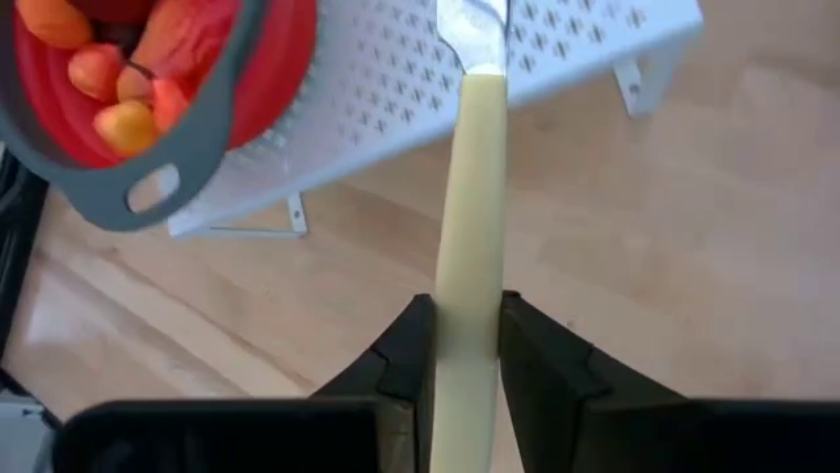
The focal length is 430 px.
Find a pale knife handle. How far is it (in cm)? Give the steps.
Location: (470, 254)
Opposite edges: (437, 273), (501, 275)
Size in the image = √((501 - 437)² + (275 - 273)²) = 64 px
True size ≈ 1.6 cm
Distance = focal length · true size / size in the image = 430 · 1.6 / 64 = 10.8 cm
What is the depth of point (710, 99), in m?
0.28
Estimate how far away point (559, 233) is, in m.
0.32
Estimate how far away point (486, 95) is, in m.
0.12
